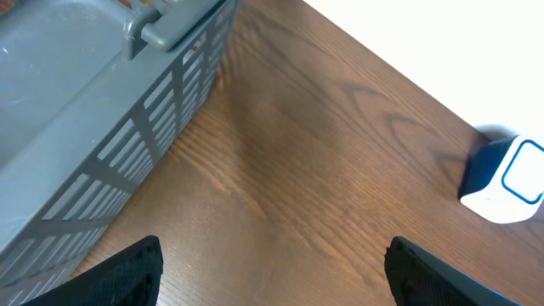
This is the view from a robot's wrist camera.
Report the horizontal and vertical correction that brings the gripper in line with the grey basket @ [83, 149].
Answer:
left: 0.062 meters and up: 0.033 meters
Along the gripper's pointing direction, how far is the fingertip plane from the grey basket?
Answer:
0.012 meters
